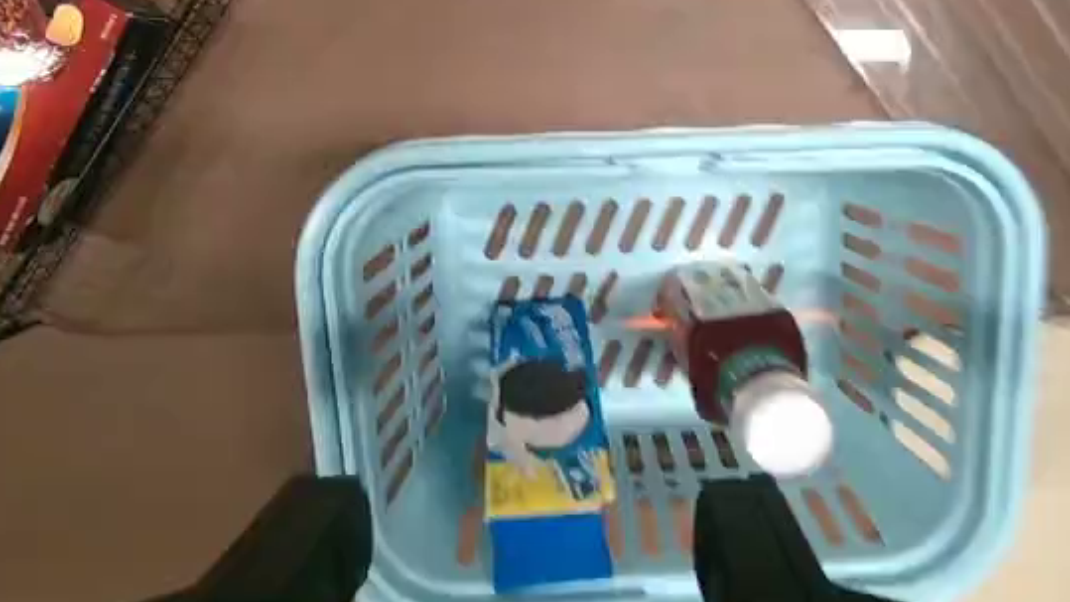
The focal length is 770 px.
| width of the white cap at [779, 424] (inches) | 1.4 |
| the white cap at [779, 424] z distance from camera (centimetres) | 31.7 |
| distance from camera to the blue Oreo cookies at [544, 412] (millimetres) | 396 |
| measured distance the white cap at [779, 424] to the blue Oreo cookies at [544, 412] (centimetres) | 12.8 |
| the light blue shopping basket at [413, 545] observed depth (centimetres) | 38.2 |
